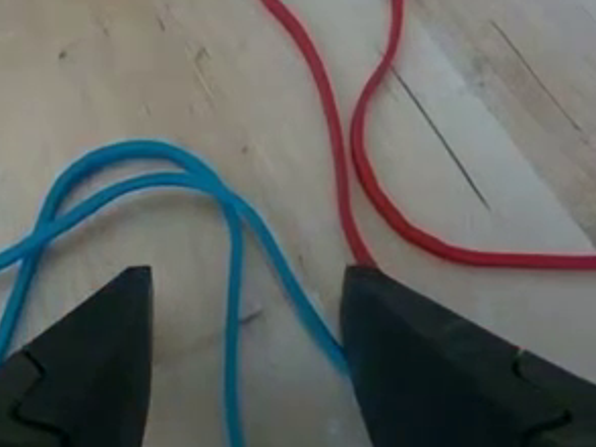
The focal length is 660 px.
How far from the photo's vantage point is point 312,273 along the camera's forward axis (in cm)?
11.5

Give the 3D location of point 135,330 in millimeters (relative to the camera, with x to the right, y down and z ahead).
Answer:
(-21, 14, 83)

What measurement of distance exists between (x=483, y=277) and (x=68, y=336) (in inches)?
2.83

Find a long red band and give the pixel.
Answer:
[359,122]

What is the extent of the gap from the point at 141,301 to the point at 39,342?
1.9 centimetres

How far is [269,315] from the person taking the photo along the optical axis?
11.2 cm

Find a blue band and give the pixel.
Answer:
(37, 240)

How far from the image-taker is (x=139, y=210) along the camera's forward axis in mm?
115

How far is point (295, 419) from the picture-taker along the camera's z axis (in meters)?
0.11

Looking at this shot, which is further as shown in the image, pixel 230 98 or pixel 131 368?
pixel 230 98

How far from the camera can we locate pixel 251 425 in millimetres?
106

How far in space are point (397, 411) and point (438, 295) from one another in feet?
0.10

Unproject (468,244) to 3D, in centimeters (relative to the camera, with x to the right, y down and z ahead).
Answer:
(2.9, 0.3, 12.0)

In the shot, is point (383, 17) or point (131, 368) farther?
point (383, 17)

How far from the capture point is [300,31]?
0.424ft

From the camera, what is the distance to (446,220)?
0.12 m

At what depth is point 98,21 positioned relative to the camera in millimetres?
127
